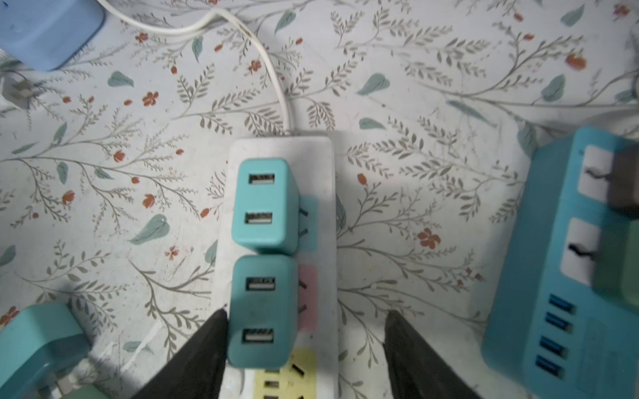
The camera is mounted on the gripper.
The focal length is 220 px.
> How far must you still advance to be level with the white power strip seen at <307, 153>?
9.2 cm
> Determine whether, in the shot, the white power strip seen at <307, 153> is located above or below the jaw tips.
above
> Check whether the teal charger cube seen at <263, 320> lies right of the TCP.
no
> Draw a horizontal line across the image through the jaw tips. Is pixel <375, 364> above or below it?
below
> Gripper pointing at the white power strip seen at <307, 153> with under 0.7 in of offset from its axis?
no
